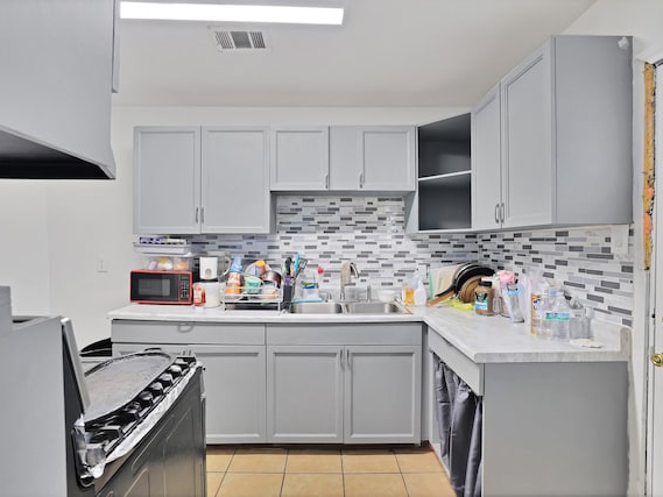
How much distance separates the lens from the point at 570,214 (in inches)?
68.9

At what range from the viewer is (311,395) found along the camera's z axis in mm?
2645

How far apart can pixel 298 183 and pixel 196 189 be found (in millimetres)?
733

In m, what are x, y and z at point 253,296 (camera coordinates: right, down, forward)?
(-0.53, 0.33, 2.82)

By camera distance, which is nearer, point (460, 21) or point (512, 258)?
point (460, 21)

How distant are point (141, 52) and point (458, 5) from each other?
1.74m

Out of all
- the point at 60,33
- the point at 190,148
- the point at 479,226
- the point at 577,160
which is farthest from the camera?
the point at 190,148

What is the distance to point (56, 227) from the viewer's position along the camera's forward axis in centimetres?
323

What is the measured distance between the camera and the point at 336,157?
3.00m

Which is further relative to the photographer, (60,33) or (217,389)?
(217,389)

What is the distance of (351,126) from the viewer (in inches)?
118

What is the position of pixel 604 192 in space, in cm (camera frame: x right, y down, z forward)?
(114, -23, 176)

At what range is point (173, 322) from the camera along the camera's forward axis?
2632mm

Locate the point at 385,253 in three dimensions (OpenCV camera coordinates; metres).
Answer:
(0.43, 0.04, 3.33)

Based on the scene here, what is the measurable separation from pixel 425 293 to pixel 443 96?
4.82 feet

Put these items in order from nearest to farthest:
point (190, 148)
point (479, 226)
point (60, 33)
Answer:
1. point (60, 33)
2. point (479, 226)
3. point (190, 148)

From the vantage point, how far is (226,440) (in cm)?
264

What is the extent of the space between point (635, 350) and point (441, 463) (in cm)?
133

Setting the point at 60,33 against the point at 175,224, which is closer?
the point at 60,33

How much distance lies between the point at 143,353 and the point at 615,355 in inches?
73.2

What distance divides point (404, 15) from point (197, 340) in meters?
2.18

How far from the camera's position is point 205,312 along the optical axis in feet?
8.92

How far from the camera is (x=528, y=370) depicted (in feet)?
5.74
